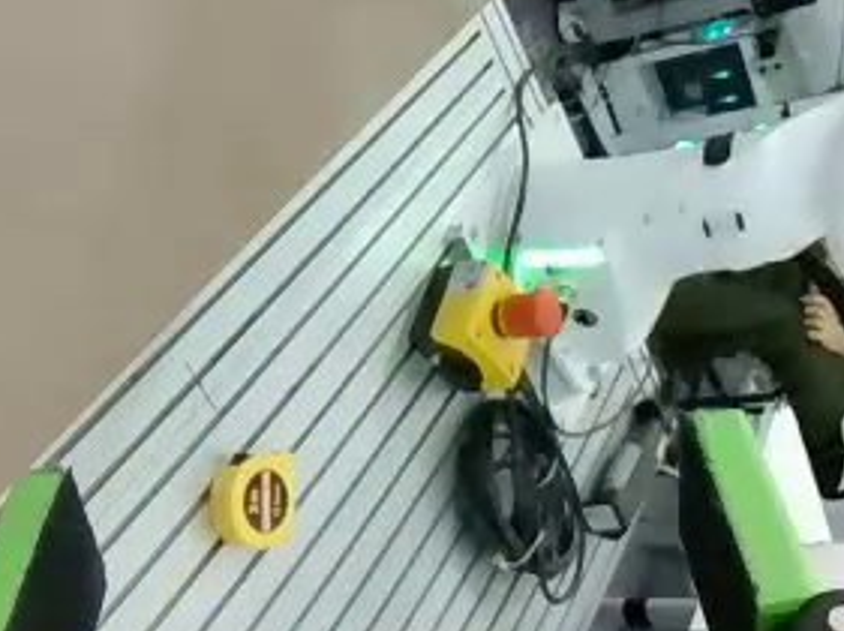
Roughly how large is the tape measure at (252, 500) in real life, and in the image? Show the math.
Physical span ≈ 5.7 cm
Opposite edges: (252, 458), (252, 548)
Span in the image = 548 - 458 = 90 px
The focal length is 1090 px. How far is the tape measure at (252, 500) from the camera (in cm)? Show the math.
Depth = focal length * physical span / span in the image = 1090 * 5.7 / 90 = 69.0 cm
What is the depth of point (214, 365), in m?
0.684
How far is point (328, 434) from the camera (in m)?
0.756
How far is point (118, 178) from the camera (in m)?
0.466
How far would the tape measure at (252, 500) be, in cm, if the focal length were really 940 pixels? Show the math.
Depth = focal length * physical span / span in the image = 940 * 5.7 / 90 = 59.5 cm
